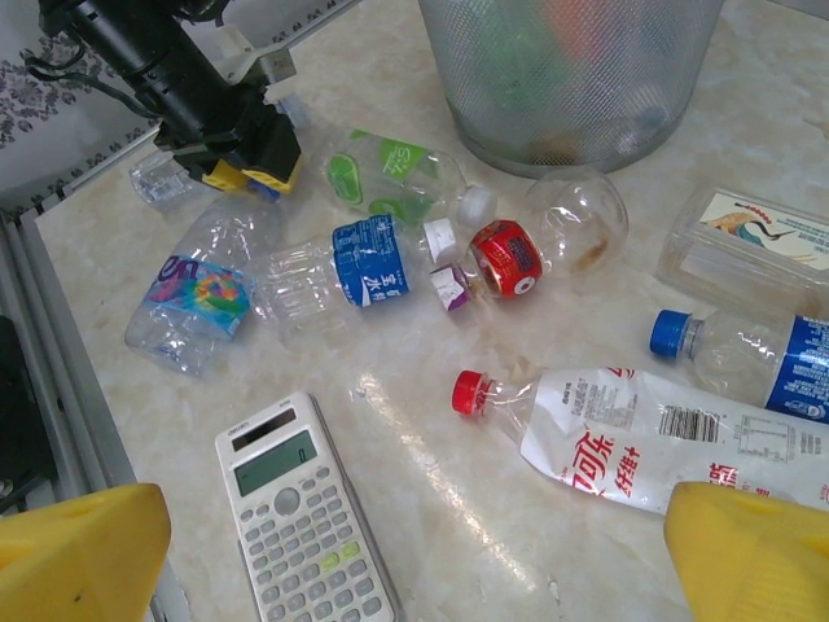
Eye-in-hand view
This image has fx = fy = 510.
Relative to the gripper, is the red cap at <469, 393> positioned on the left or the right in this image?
right
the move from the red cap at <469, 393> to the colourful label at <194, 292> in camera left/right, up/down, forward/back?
left by 208 mm; up by 69 mm; forward by 68 mm
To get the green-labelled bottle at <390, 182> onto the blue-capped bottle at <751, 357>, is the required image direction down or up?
down
